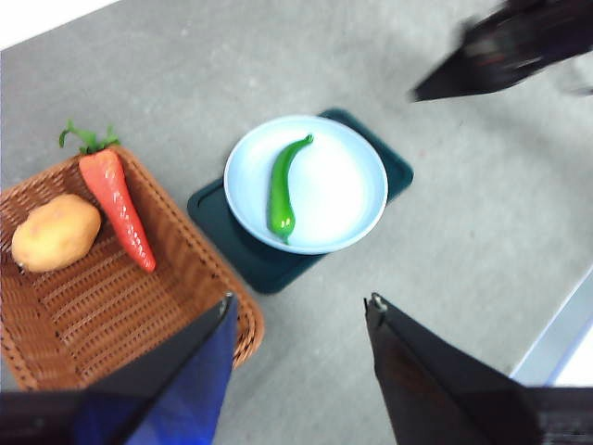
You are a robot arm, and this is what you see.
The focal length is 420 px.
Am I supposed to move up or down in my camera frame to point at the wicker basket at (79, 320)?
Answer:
Down
